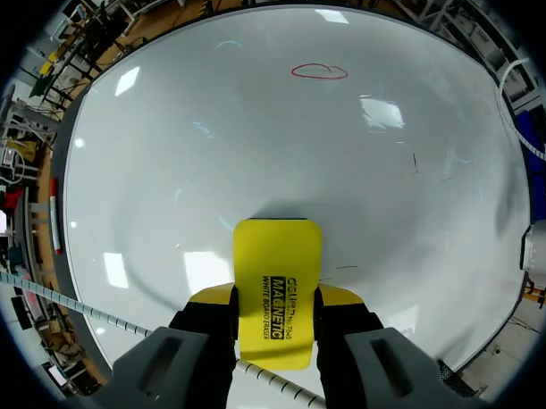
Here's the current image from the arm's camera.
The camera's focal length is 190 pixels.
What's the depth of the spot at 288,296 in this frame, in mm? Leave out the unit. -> 90
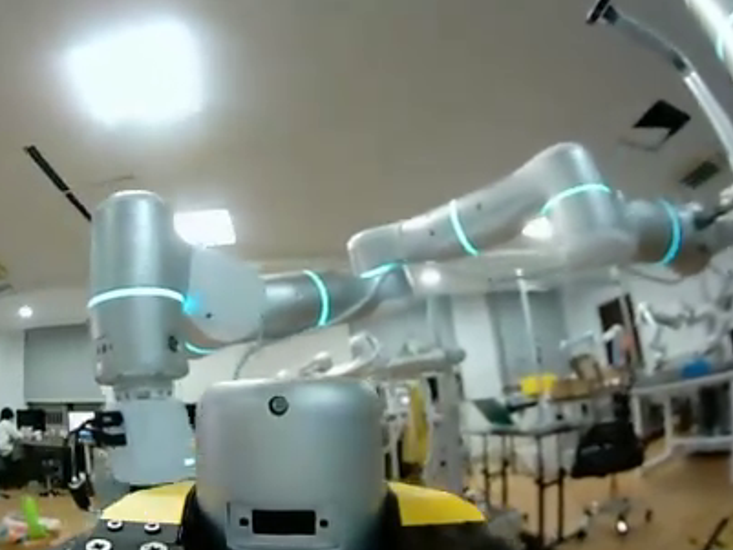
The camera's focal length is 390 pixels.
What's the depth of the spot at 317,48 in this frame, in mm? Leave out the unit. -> 1754
